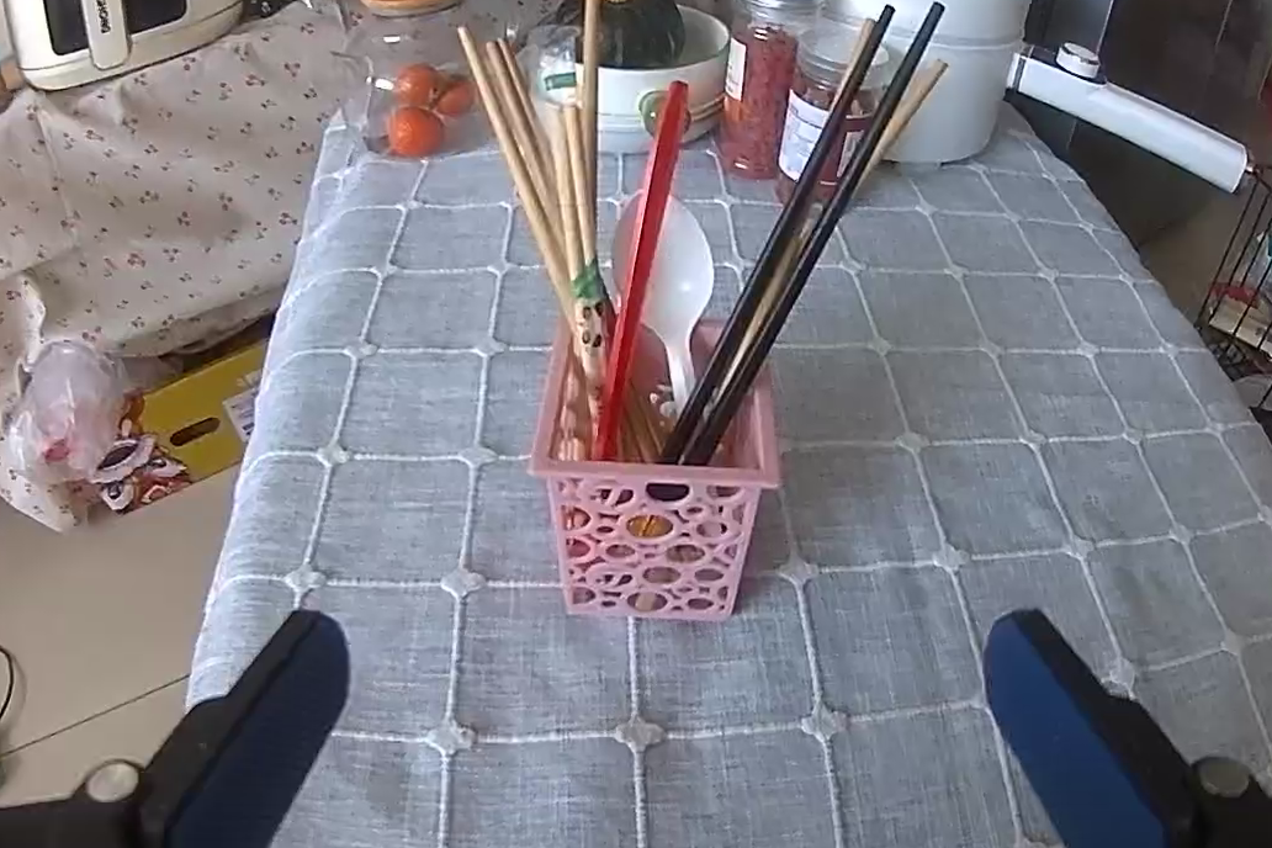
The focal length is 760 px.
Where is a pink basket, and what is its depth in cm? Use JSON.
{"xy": [651, 539], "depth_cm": 26.2}
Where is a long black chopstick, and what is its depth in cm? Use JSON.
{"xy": [720, 411], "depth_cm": 26.0}
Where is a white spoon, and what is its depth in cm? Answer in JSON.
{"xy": [685, 271], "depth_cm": 26.9}
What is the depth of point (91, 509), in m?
0.654
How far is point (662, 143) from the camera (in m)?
0.234
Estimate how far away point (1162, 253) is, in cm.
105.7
